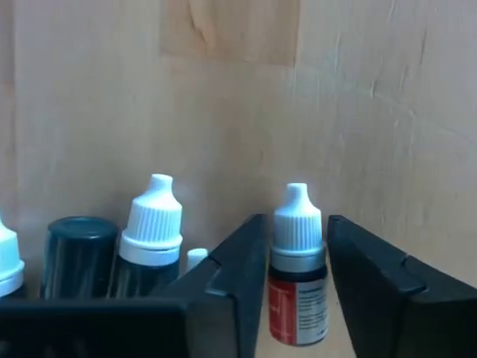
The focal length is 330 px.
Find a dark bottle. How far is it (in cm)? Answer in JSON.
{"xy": [147, 262], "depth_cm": 8.8}
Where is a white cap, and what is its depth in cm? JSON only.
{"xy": [151, 237], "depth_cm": 8.9}
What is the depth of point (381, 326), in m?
0.069
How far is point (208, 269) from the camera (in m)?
0.069
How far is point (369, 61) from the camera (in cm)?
10.4
